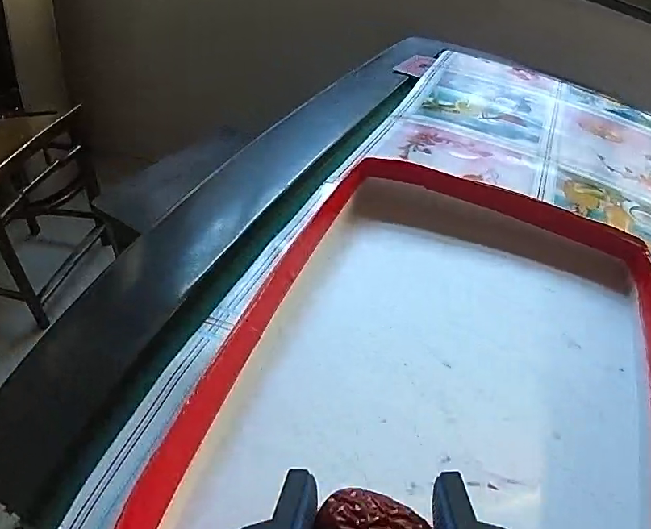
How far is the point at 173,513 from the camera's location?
0.554 feet

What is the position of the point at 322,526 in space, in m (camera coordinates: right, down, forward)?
(-0.002, 0.058, 0.100)

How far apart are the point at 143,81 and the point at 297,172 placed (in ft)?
4.982

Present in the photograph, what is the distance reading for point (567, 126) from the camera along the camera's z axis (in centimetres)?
46.9

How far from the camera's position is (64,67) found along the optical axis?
5.159 feet

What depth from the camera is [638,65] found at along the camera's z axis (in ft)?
3.370

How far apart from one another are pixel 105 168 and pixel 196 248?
5.907 feet

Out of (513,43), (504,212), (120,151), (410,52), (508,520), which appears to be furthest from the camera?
(120,151)

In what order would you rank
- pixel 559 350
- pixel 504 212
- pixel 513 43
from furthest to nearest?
1. pixel 513 43
2. pixel 504 212
3. pixel 559 350

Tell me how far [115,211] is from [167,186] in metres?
0.108

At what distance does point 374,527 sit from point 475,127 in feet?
1.381

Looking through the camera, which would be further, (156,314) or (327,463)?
(156,314)

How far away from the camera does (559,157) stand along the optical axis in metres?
0.418

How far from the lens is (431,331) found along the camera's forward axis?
24.5 cm

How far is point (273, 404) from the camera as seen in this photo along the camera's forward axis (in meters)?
0.210

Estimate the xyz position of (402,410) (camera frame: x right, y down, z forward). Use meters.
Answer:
(0.034, 0.063, 0.208)

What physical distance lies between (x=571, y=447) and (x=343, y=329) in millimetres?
124

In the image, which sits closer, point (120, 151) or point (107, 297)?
point (107, 297)

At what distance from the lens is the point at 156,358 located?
0.233m

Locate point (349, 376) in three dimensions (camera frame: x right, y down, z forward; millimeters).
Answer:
(11, 51, 222)

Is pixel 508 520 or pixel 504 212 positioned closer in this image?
pixel 508 520

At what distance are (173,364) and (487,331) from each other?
16.0 centimetres

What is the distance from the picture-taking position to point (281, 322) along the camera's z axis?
9.62 inches
